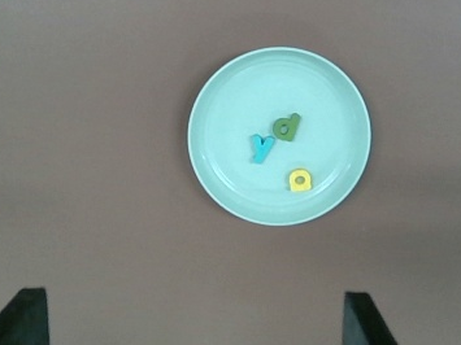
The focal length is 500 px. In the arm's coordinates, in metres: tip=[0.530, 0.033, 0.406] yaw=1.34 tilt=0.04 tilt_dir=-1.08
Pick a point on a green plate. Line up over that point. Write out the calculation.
Green plate: at (218, 84)
Going straight down, the gripper lands at: (231, 121)
Error right in the picture ≈ -0.013 m
Error up in the picture ≈ 0.041 m
Picture right, in the arm's axes = (cos(yaw), sin(yaw)) = (cos(1.34), sin(1.34)) = (0.229, 0.973)
Picture up, in the arm's axes = (-sin(yaw), cos(yaw)) = (-0.973, 0.229)
Move = error right × picture right + error up × picture up = -0.013 × (0.229, 0.973) + 0.041 × (-0.973, 0.229) = (-0.043, -0.003) m
Goal = tip + move = (0.530, 0.033) + (-0.043, -0.003) = (0.487, 0.030) m
Distance to move = √((-0.043)² + (-0.003)²) = 0.043 m
Lined up before moving (within 0.02 m)? 0.043 ≥ 0.02, so no
